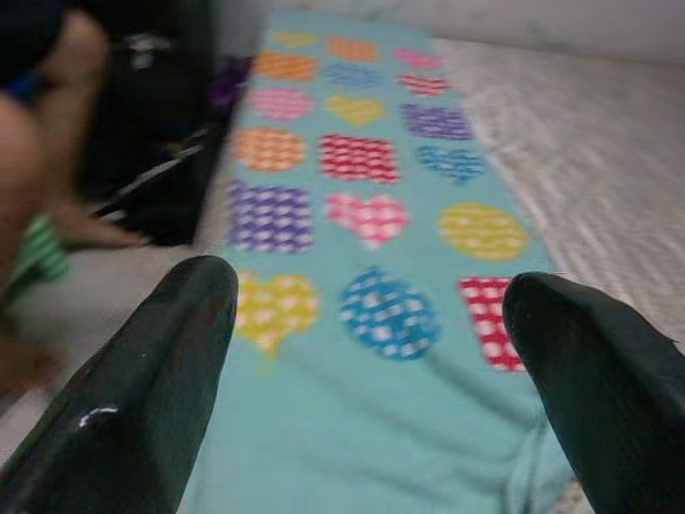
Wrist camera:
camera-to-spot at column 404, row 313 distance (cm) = 53
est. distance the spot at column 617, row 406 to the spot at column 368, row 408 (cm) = 39
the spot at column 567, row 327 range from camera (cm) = 8
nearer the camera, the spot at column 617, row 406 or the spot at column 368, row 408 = spot at column 617, row 406
